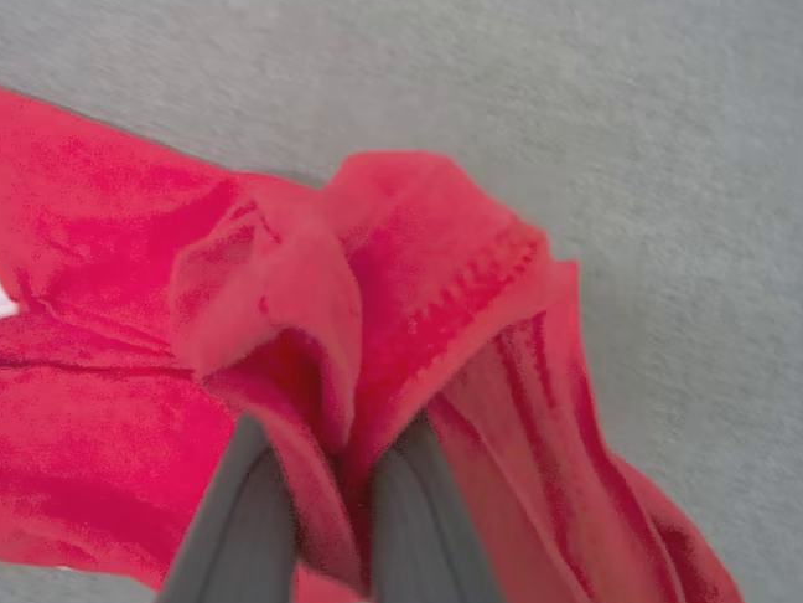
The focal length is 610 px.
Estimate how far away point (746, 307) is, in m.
0.209
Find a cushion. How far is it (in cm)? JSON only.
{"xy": [775, 142], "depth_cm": 22.5}
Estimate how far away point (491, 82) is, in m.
0.239
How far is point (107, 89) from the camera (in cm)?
24.9
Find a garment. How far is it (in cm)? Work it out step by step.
Position in the image: (70, 264)
Edges: (149, 585), (229, 172)
Apparent size = √((229 - 149)² + (585 - 172)²) = 421 px
Actual size ≈ 14.1 cm
Depth = focal length · actual size / apparent size = 610 · 14.1 / 421 = 20.4 cm
